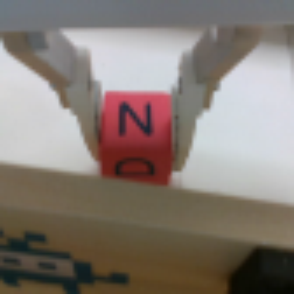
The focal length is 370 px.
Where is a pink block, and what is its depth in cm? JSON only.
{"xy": [138, 134], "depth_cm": 20.0}
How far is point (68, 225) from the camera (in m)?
0.126
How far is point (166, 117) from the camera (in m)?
0.206
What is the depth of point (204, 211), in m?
0.123
